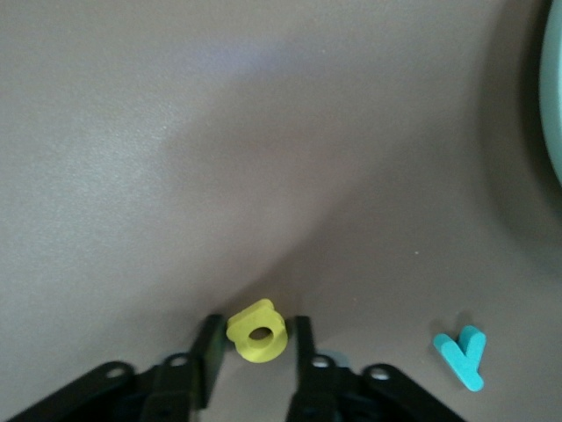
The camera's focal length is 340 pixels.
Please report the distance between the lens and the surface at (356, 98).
14.6 cm
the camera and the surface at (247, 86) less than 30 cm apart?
yes
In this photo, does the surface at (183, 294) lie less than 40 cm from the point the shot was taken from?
yes
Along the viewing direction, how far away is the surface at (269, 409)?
16.9 cm
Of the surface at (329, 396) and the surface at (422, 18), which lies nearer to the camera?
the surface at (329, 396)
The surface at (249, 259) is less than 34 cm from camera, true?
yes
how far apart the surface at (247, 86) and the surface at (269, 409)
15.4 cm
